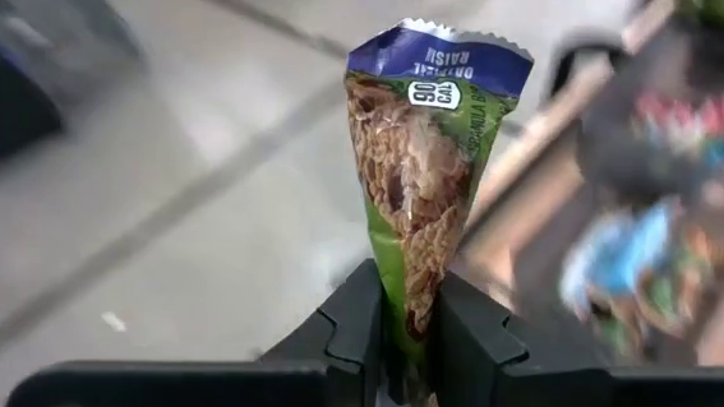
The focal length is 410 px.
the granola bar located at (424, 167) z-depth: 3.4 in
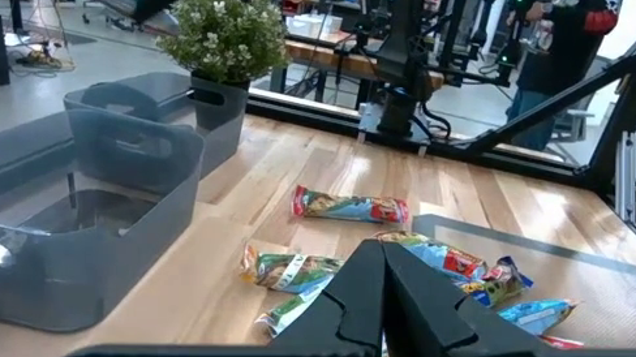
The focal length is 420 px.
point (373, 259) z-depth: 3.5 in
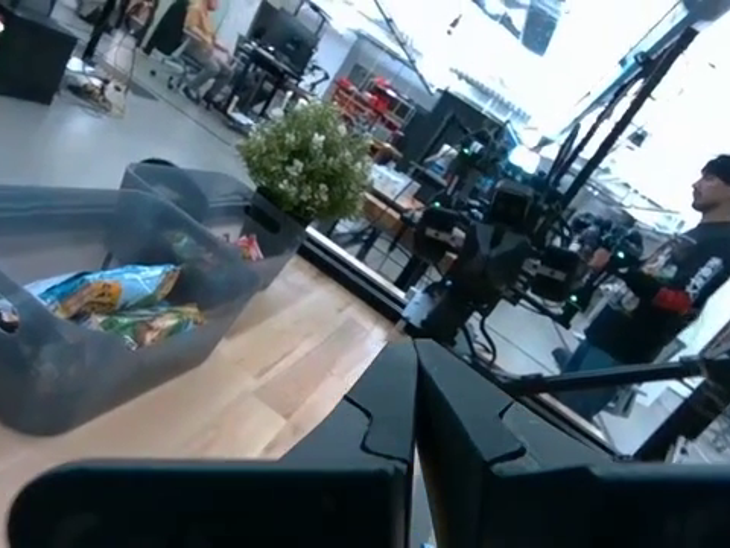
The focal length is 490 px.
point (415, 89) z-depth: 178.4 in
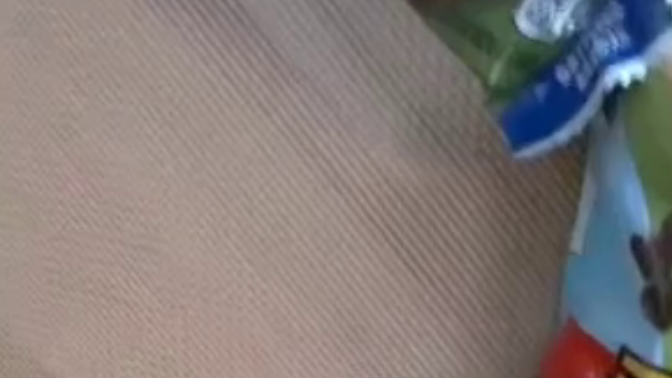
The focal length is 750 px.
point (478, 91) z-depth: 5.3 in
